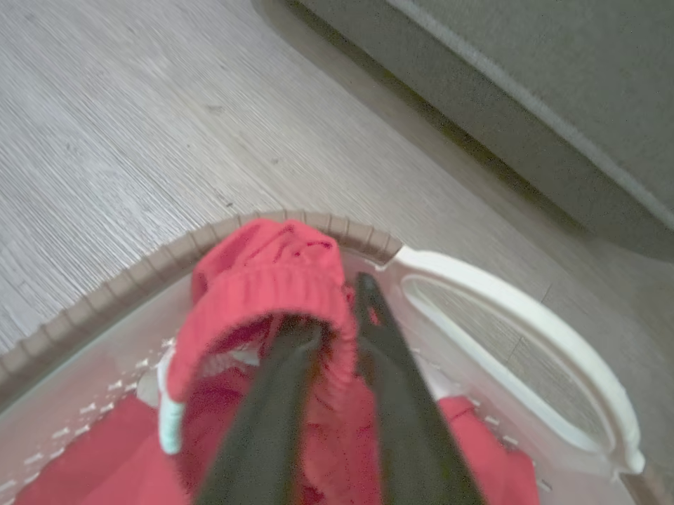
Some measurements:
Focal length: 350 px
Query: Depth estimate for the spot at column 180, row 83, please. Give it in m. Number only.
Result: 0.32
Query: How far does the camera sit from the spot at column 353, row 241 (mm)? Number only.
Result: 128
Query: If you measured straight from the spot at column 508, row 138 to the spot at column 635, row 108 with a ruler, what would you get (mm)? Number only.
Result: 88
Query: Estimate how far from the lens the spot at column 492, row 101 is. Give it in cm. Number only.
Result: 24
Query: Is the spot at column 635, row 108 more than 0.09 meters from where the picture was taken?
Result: Yes
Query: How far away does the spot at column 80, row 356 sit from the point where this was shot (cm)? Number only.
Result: 11
